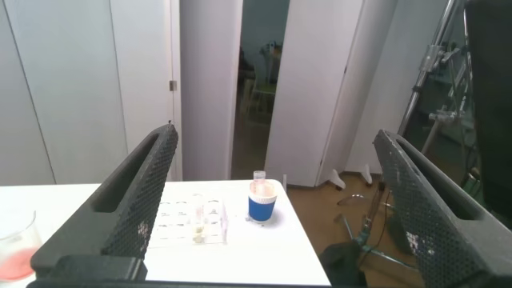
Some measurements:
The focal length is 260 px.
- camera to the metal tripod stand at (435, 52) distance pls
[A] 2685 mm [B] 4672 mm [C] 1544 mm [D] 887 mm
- D
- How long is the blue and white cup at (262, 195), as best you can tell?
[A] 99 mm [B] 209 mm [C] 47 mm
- A
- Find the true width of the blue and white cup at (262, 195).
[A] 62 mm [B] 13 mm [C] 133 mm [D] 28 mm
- A
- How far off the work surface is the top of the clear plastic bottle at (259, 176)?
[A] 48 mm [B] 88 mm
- B
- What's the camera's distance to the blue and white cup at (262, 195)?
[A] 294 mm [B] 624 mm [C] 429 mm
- B
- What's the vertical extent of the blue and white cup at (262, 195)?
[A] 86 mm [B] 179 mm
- A
